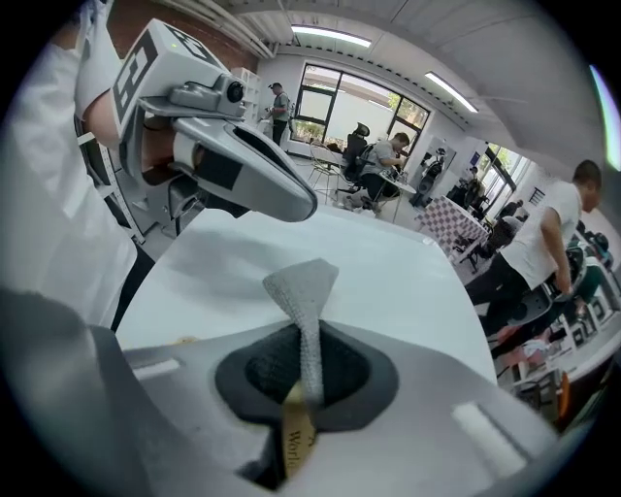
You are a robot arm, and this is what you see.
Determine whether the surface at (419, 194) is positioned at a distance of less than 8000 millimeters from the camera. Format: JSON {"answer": true}
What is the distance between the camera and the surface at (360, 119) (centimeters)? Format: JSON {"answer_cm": 322.9}
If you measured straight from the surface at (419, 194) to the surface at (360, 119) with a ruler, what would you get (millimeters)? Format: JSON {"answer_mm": 2639}
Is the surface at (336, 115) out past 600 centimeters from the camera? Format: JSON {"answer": false}
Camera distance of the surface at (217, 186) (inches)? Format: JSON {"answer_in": 3.2}
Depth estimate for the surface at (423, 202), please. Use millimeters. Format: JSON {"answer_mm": 3301}
